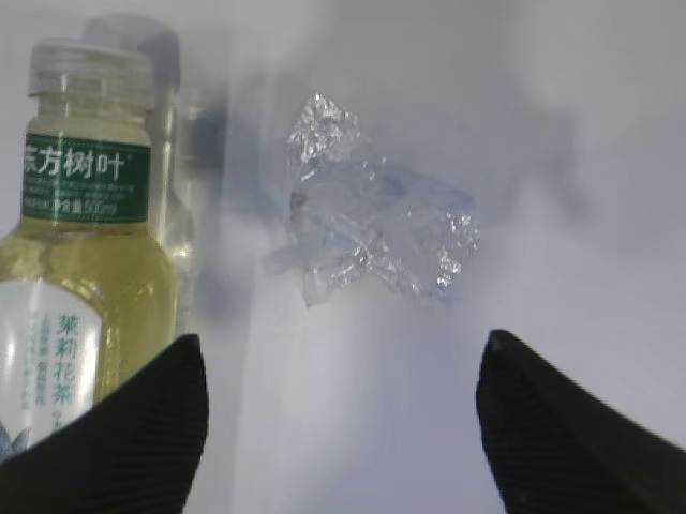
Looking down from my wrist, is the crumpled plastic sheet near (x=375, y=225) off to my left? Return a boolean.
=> false
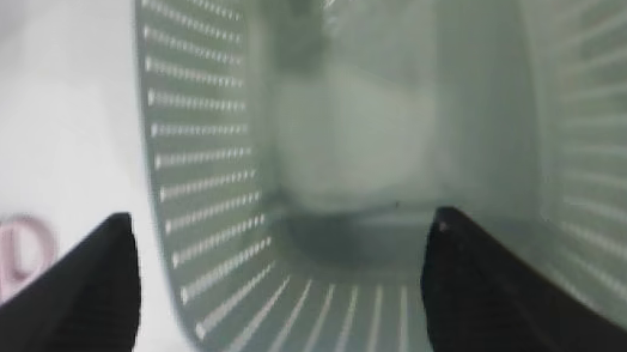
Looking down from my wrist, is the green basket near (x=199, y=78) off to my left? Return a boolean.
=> true
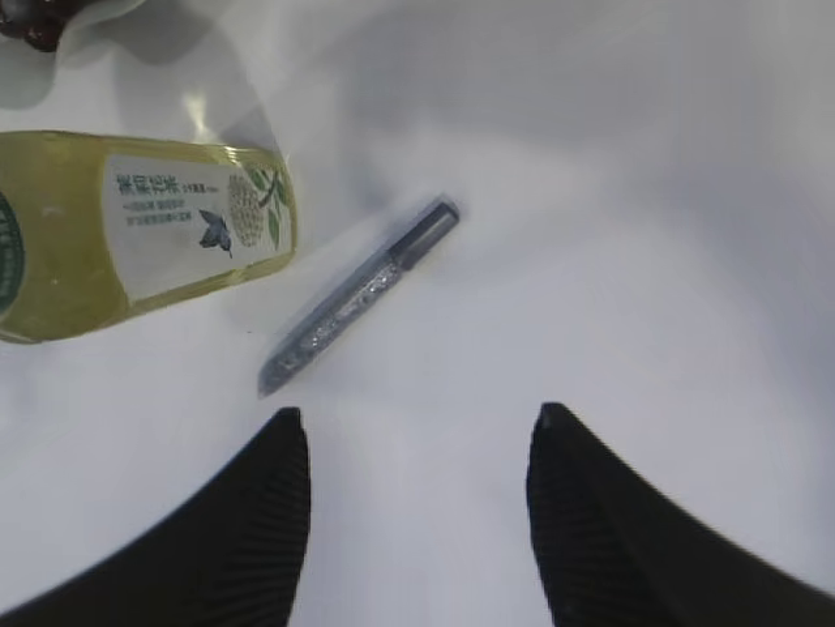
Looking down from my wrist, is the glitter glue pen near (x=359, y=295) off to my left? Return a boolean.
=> true
